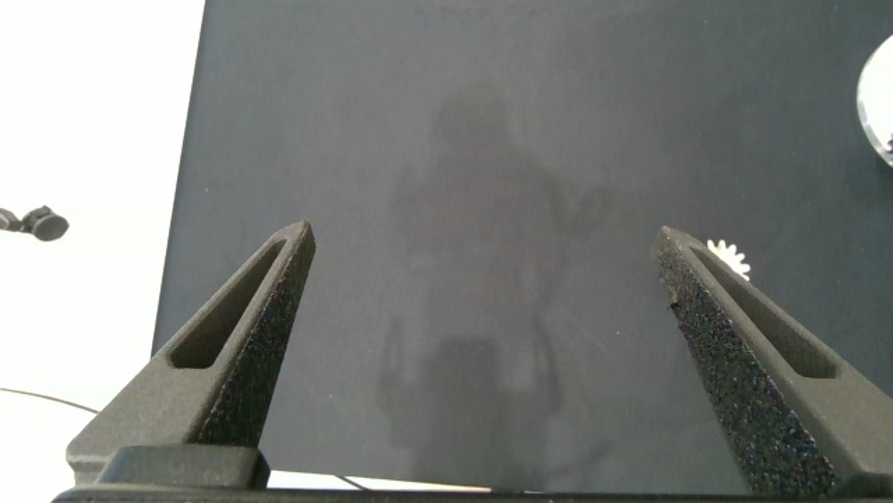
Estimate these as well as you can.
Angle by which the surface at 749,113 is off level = 0 degrees
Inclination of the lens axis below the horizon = 80 degrees
